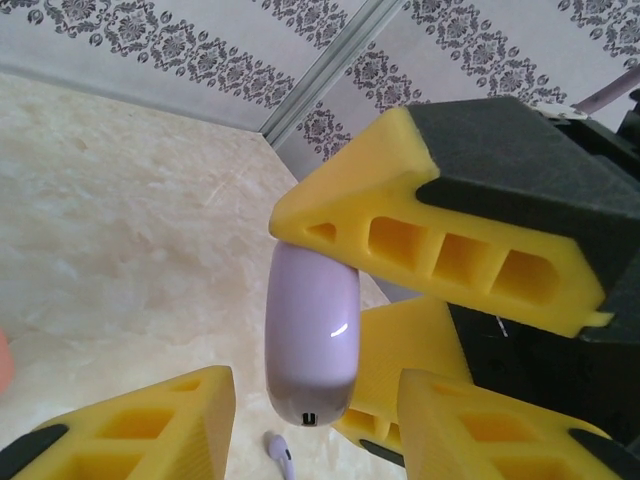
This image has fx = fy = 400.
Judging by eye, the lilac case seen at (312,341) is three inches from the camera.
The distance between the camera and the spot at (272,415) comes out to twelve inches.
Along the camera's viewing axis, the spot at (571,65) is twenty-one inches out.
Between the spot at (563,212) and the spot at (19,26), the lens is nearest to the spot at (563,212).
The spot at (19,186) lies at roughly eleven inches from the camera.
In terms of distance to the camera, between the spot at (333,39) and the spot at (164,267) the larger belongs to the spot at (333,39).
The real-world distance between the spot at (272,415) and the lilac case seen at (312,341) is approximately ten inches.
